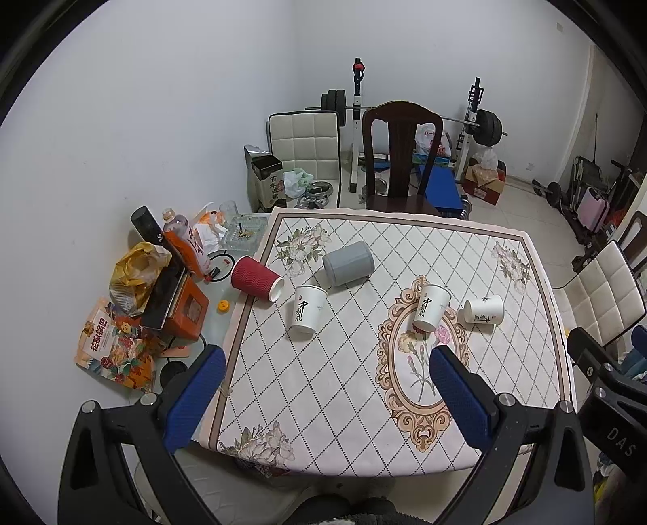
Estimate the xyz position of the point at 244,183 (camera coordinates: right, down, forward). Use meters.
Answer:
(-0.389, -0.436, 1.098)

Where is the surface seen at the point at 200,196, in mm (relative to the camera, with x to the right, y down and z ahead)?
(-442, -276, 775)

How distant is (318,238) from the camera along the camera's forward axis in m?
0.704

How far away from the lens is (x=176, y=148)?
59.4 cm

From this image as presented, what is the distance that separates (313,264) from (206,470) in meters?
0.665

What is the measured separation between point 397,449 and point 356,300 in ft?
1.140

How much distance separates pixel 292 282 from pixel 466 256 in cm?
49.4

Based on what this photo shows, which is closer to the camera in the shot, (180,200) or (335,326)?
(335,326)

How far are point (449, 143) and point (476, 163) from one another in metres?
0.316

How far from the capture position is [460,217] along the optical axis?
1676mm

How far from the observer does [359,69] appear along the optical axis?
4.622 feet

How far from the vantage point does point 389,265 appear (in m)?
0.634

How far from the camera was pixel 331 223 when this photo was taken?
73.9 cm

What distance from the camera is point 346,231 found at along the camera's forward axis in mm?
714

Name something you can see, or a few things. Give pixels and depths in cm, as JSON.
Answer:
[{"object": "white printed cup", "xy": [307, 309], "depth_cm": 50.8}, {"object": "patterned tablecloth", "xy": [348, 388], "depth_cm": 46.0}, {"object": "dark wooden chair", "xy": [400, 158], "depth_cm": 115.7}, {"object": "small white cup", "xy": [484, 310], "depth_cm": 47.6}, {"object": "red ribbed cup", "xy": [256, 279], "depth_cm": 54.9}, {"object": "bottle", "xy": [186, 242], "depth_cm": 54.6}]

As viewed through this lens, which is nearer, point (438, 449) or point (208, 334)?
point (438, 449)

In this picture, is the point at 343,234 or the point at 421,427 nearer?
the point at 421,427

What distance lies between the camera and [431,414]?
1.338 feet
